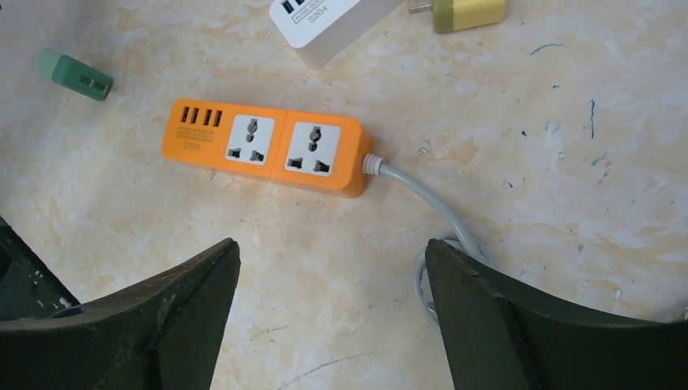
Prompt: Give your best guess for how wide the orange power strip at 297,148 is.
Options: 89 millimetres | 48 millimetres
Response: 48 millimetres

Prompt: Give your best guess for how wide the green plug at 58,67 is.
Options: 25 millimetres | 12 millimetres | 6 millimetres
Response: 25 millimetres

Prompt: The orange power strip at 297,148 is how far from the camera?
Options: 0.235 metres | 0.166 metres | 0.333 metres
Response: 0.235 metres

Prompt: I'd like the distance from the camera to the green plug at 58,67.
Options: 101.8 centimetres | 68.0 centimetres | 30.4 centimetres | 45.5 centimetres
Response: 30.4 centimetres

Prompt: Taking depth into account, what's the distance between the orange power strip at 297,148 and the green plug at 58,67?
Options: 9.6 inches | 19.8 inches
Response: 9.6 inches

